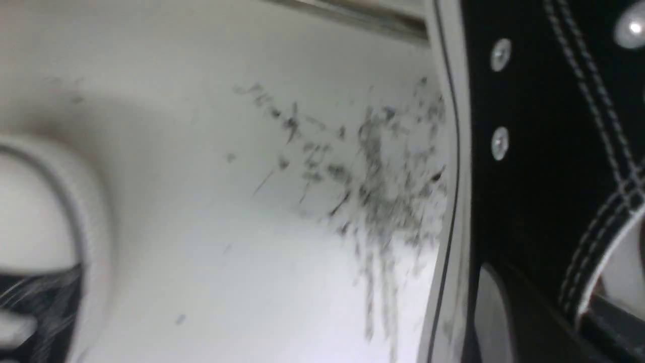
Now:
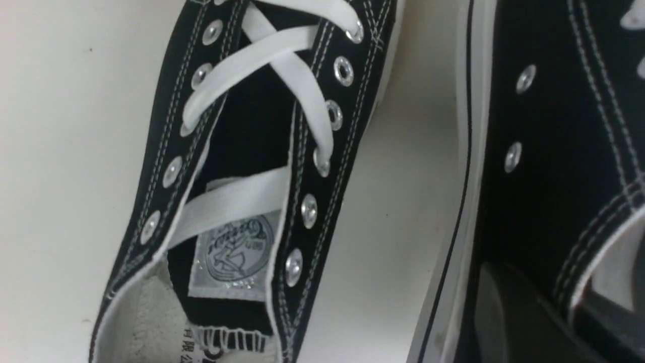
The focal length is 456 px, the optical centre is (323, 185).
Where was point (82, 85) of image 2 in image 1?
out of view
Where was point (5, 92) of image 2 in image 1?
out of view
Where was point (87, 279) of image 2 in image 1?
out of view
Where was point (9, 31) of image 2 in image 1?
out of view
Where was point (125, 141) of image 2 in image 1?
out of view
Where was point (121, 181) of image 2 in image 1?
out of view
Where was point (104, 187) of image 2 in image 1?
out of view
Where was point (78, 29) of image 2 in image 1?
out of view
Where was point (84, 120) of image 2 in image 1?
out of view
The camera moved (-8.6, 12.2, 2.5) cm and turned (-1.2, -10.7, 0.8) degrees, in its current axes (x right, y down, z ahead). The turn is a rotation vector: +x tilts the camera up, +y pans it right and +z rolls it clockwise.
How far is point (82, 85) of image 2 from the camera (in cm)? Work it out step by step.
Same point in image 1: out of view, so can't triangulate
Depth ≈ 22.8 cm
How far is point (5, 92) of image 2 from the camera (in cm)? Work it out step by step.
Same point in image 1: out of view, so can't triangulate
Depth ≈ 22.8 cm
